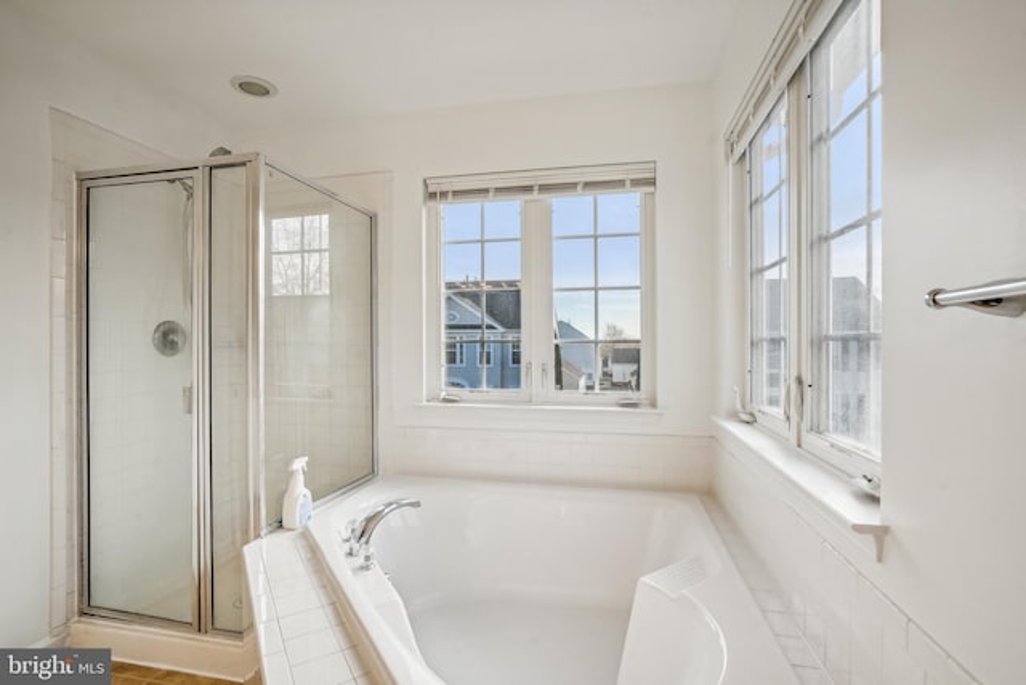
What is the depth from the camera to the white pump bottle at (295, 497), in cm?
176.5
